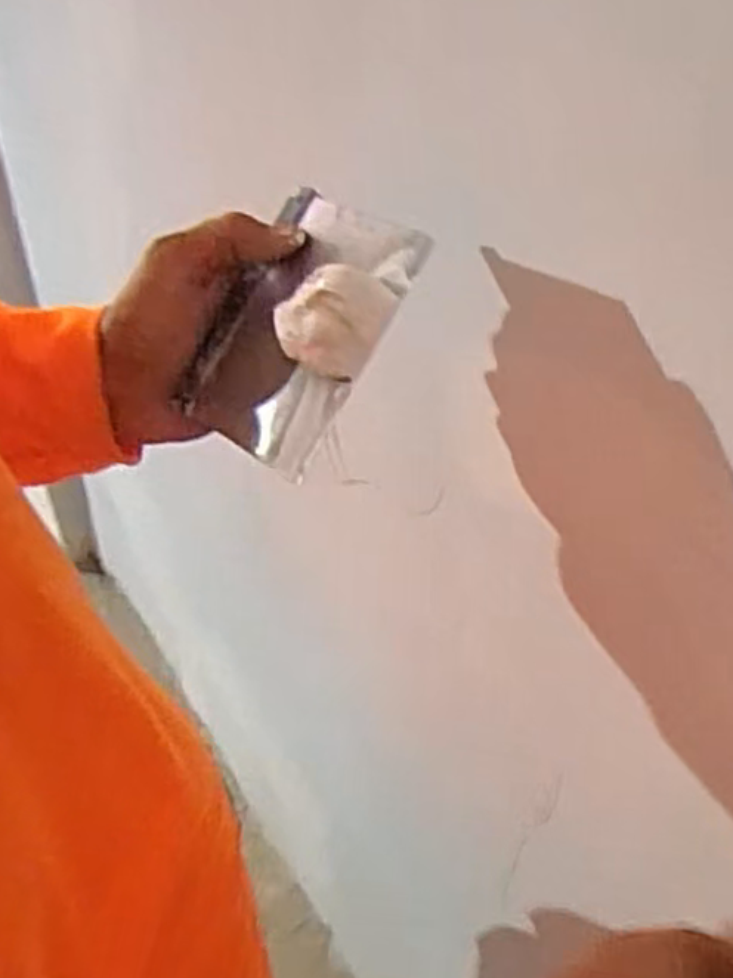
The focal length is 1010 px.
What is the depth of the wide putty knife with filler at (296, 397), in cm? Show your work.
Edges: (364, 213), (232, 443)
Actual size: about 11.6 cm
Size in the image = sqrt((364 - 232)^2 + (443 - 213)^2) = 265 px
Distance from the camera = focal length * actual size / size in the image = 1010 * 11.6 / 265 = 44.2 cm
